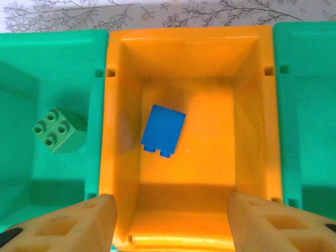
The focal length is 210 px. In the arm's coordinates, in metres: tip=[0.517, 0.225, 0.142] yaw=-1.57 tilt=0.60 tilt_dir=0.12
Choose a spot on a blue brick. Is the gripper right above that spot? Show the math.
Blue brick: pixel (163, 131)
Going straight down, the gripper lands at: (180, 178)
Error right in the image ~ -0.014 m
Error up in the image ~ 0.045 m
Image right, in the arm's axes = (cos(yaw), sin(yaw)) = (cos(-1.57), sin(-1.57)) = (0.001, -1.000)
Image up, in the arm's axes = (-sin(yaw), cos(yaw)) = (1.000, 0.001)
Move = error right * image right + error up * image up = -0.014 * (0.001, -1.000) + 0.045 * (1.000, 0.001) = (0.045, 0.014) m
New position = tip + move = (0.517, 0.225) + (0.045, 0.014) = (0.562, 0.239) m
Distance to move = sqrt(0.045**2 + 0.014**2) = 0.047 m
Lined up (within 0.02 m)? 0.047 >= 0.02, so no
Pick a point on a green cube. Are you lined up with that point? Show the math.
Green cube: pixel (58, 130)
Going straight down, the gripper lands at: (180, 178)
Error right in the image ~ -0.109 m
Error up in the image ~ 0.047 m
Image right, in the arm's axes = (cos(yaw), sin(yaw)) = (cos(-1.57), sin(-1.57)) = (0.001, -1.000)
Image up, in the arm's axes = (-sin(yaw), cos(yaw)) = (1.000, 0.001)
Move = error right * image right + error up * image up = -0.109 * (0.001, -1.000) + 0.047 * (1.000, 0.001) = (0.047, 0.109) m
New position = tip + move = (0.517, 0.225) + (0.047, 0.109) = (0.564, 0.334) m
Distance to move = sqrt(0.047**2 + 0.109**2) = 0.119 m
Lined up (within 0.02 m)? 0.119 >= 0.02, so no
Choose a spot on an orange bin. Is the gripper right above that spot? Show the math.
Orange bin: pixel (252, 105)
Going straight down, the gripper lands at: (180, 178)
Error right in the image ~ 0.059 m
Error up in the image ~ 0.062 m
Image right, in the arm's axes = (cos(yaw), sin(yaw)) = (cos(-1.57), sin(-1.57)) = (0.001, -1.000)
Image up, in the arm's axes = (-sin(yaw), cos(yaw)) = (1.000, 0.001)
Move = error right * image right + error up * image up = 0.059 * (0.001, -1.000) + 0.062 * (1.000, 0.001) = (0.062, -0.059) m
New position = tip + move = (0.517, 0.225) + (0.062, -0.059) = (0.579, 0.166) m
Distance to move = sqrt(0.062**2 + (-0.059)**2) = 0.086 m
Lined up (within 0.02 m)? 0.086 >= 0.02, so no
